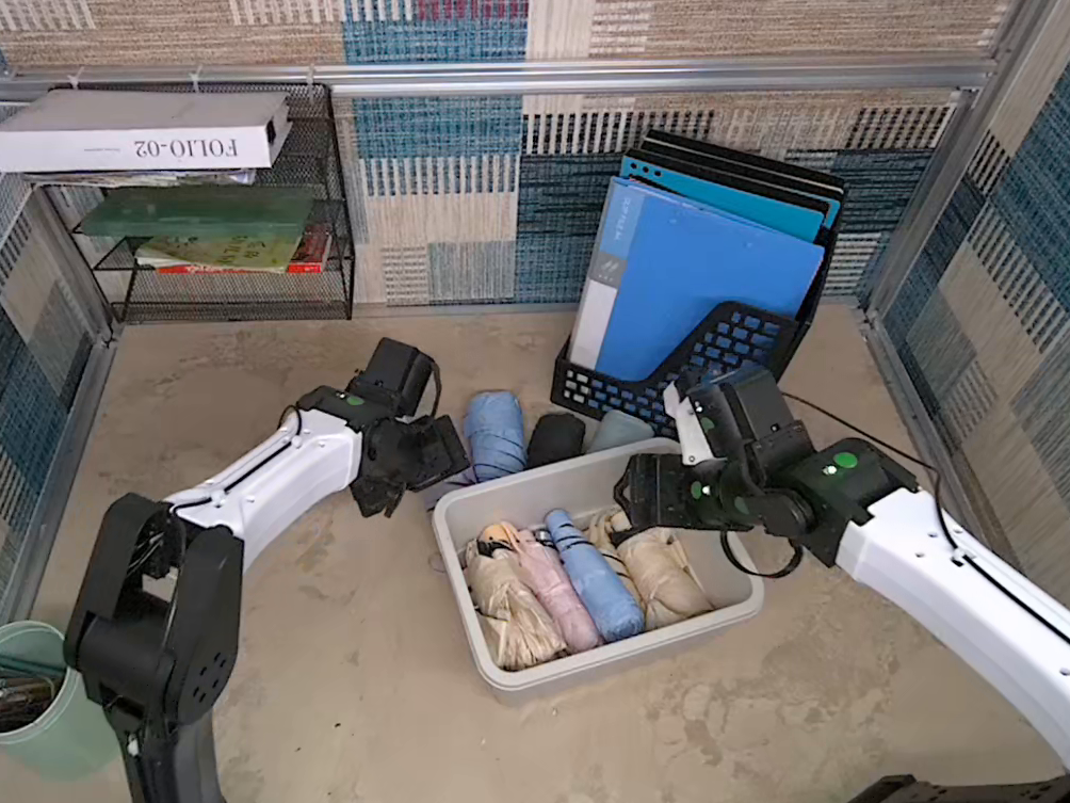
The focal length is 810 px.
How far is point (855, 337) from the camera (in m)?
1.21
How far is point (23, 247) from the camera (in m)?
1.07
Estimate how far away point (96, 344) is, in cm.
126.4
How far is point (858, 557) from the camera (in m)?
0.54
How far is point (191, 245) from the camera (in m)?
1.03
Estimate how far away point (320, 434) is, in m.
0.65
